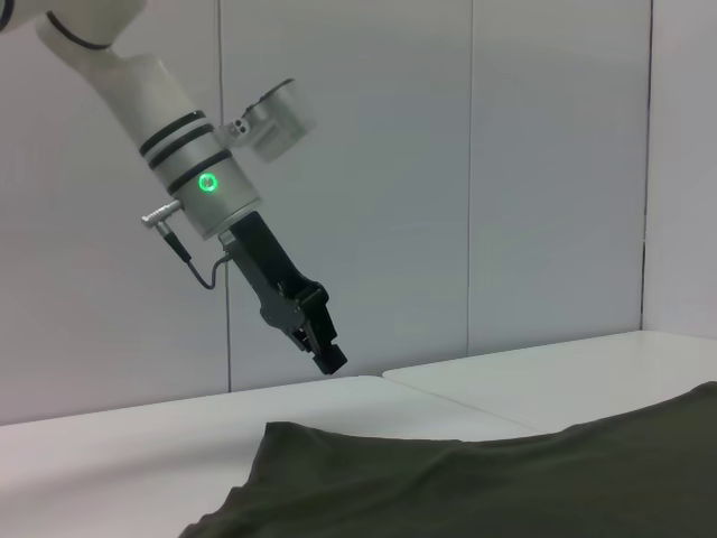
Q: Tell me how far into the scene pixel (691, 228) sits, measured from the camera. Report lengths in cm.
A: It's 117.8 centimeters away.
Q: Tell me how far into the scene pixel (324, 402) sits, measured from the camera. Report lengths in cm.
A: It's 79.9 centimeters away.
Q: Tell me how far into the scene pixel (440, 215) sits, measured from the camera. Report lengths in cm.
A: It's 101.8 centimeters away.
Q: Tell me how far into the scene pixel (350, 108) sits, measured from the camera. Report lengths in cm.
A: It's 92.0 centimeters away.
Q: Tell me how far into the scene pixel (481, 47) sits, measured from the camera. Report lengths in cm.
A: It's 102.8 centimeters away.
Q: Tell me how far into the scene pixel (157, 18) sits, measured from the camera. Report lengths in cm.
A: It's 77.8 centimeters away.
